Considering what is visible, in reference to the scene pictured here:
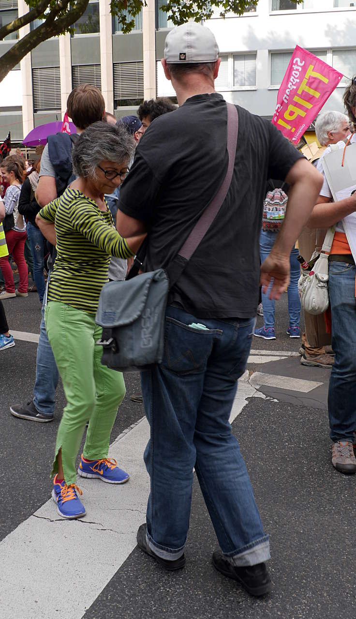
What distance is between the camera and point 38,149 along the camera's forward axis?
678 centimetres

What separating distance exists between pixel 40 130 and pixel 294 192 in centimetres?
1534

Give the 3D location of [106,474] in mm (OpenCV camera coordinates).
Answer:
(-380, 871, 3377)

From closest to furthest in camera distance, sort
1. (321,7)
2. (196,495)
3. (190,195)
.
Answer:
(190,195), (196,495), (321,7)

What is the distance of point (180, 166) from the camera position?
85.4 inches

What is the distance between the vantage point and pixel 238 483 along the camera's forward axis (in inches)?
95.3

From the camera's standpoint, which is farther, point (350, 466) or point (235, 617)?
point (350, 466)

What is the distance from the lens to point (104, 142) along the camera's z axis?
2.91m

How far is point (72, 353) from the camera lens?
10.0ft

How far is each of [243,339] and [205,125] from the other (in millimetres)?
778

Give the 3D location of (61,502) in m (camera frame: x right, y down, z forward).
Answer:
(-0.56, 0.91, 3.03)

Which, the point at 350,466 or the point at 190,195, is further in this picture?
the point at 350,466

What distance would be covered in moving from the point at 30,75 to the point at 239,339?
3104 centimetres

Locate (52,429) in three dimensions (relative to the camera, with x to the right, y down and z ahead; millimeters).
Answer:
(-828, 788, 4207)

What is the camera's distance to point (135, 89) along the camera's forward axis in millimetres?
28938

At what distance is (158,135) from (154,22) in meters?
28.9

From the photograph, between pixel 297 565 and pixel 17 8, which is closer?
pixel 297 565

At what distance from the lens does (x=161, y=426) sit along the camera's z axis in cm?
240

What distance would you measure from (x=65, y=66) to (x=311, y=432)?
2884 centimetres

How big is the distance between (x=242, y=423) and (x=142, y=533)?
1676 millimetres

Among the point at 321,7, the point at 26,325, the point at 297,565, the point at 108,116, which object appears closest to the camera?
the point at 297,565

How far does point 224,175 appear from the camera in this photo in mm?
2213

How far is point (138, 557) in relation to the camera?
2674 millimetres
